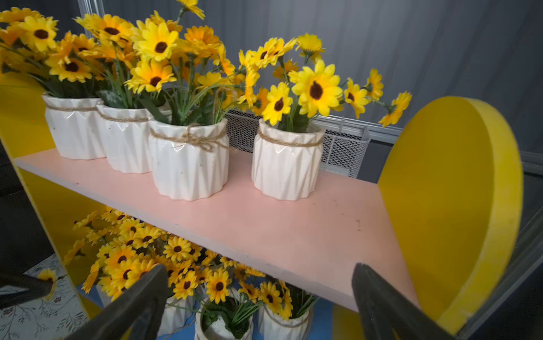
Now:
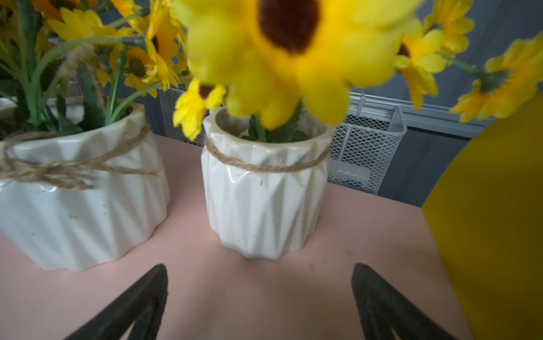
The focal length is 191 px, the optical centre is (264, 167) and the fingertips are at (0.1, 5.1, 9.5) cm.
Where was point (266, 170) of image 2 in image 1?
[294, 145]
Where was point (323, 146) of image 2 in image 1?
[320, 136]
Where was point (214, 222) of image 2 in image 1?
[259, 180]
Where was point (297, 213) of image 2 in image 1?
[307, 170]
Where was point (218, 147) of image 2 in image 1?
[270, 135]
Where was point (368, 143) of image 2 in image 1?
[346, 148]
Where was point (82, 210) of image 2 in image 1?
[205, 162]
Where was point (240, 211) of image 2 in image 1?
[279, 168]
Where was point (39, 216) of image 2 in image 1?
[186, 164]
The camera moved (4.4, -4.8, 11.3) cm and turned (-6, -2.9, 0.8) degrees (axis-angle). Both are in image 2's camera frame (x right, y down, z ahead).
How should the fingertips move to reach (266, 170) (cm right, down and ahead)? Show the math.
Match in image 1: (294, 145)
Lens distortion: small
Without the rotation = (294, 145) rotated by (6, 2.9, -0.8) degrees = (304, 124)
Disparity in y = 124 - 170 = -46 px
Pixels from centre = 124 - 167 = -43 px
Depth = (focal length * move down - pixels from centre * move ahead) / disparity = (191 * (-4.8) - (-43) * 11.3) / (-46) = (-916.8 - (-485.9)) / (-46) = -430.9 / (-46) = 9.4 cm
Right of the camera = (x - centre x) * depth / focal length = (266 - 264) * 9.4 / 191 = 0.1 cm
Down from the camera = (y - centre y) * depth / focal length = (170 - 167) * 9.4 / 191 = 0.1 cm
From the fingertips = (right, down, depth) - fingertips = (0.1, 0.1, 9.4) - (0.1, 5.1, 9.5) = (0.0, -5.0, -0.1) cm
Would the fingertips close on that exact spot? no
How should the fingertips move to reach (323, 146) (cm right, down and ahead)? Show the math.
Match in image 1: (320, 136)
Lens distortion: small, but non-square pixels can throw off triangulation
Depth by eye ≈ 10.2 cm
Right of the camera = (x - centre x) * depth / focal length = (323 - 264) * 10.2 / 191 = 3.2 cm
Down from the camera = (y - centre y) * depth / focal length = (146 - 167) * 10.2 / 191 = -1.1 cm
From the fingertips = (right, down, depth) - fingertips = (3.2, -1.1, 10.2) - (0.1, 5.1, 9.5) = (3.1, -6.2, 0.7) cm
Would the fingertips close on that exact spot? no
